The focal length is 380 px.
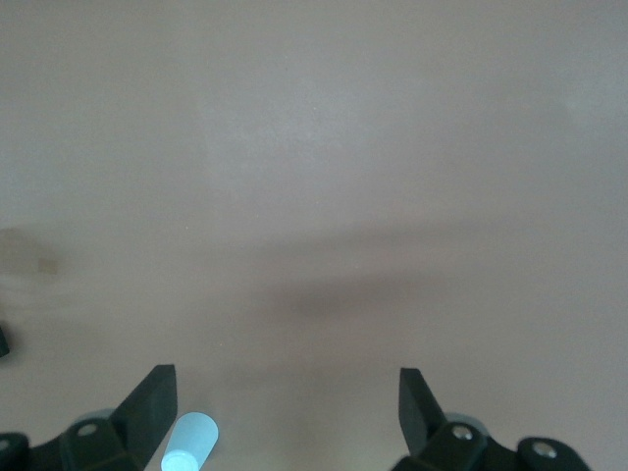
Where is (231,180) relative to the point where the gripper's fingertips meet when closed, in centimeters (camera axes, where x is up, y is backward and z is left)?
(14.7, -41.6, 12.0)

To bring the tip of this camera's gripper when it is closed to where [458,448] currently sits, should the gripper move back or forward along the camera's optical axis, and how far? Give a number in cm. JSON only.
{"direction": "back", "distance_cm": 6.5}

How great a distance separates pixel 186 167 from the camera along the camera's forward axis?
577 mm

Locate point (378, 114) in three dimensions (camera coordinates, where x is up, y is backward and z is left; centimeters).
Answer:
(18.3, -56.4, -9.2)

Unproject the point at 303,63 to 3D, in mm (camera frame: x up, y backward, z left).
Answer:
(254, -553, 19)

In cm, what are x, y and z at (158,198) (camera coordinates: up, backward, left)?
(5.9, -58.5, 24.4)

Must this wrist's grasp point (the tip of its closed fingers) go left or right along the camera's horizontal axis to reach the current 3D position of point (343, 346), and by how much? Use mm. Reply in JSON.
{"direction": "right", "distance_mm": 56}

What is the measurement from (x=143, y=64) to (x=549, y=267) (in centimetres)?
69.6

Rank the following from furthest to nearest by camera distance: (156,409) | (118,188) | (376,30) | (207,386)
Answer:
(207,386) > (118,188) > (376,30) > (156,409)

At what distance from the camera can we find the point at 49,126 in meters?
0.568

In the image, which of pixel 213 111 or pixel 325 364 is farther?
pixel 325 364

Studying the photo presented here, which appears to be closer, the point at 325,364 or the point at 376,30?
the point at 376,30

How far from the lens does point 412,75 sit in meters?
0.555

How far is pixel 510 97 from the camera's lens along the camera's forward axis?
559 mm

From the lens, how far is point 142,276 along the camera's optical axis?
1.985 feet

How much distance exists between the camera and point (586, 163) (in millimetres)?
574

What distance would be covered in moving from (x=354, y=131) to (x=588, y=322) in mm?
489

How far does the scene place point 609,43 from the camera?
0.547 m

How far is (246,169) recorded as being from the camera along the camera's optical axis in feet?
1.895

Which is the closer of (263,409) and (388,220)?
(388,220)

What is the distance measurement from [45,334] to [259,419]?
382 millimetres

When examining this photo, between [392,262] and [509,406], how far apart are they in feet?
1.069

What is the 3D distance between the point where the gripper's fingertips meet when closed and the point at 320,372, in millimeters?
494

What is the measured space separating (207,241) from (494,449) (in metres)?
0.540

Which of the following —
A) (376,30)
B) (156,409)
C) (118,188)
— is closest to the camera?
(156,409)

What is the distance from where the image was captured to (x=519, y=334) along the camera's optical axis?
2.026 feet

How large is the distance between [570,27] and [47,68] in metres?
0.766
